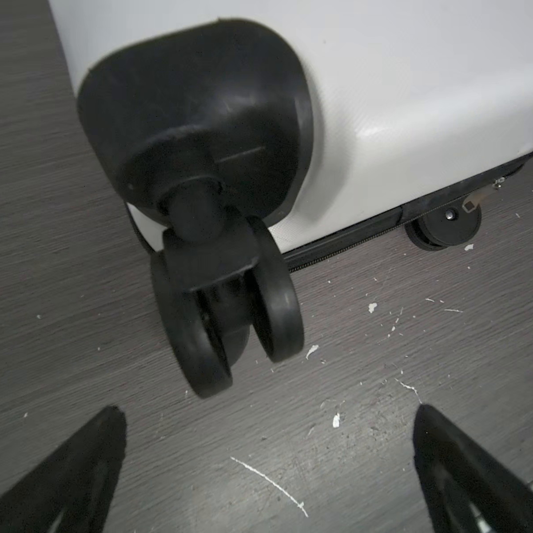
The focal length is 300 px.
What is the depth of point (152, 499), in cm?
23.8
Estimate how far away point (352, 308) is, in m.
0.300
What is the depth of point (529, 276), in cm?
33.5
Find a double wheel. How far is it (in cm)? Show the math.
Position in the image: (214, 348)
Endpoints: (166, 330), (292, 283)
Size in pixels = sqrt((292 - 166)**2 + (330 - 283)**2) = 134 px
Real size ~ 4.1 cm
Depth = focal length * real size / size in pixels = 300 * 4.1 / 134 = 9.2 cm
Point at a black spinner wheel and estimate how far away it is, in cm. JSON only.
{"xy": [276, 312], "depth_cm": 9.5}
